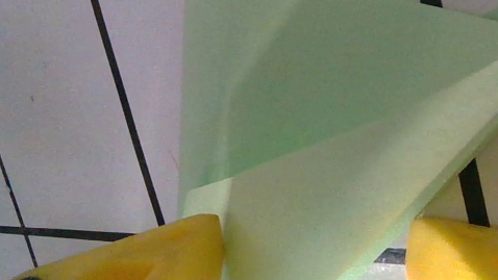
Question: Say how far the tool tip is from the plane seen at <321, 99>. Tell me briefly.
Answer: Roughly 1.2 inches.

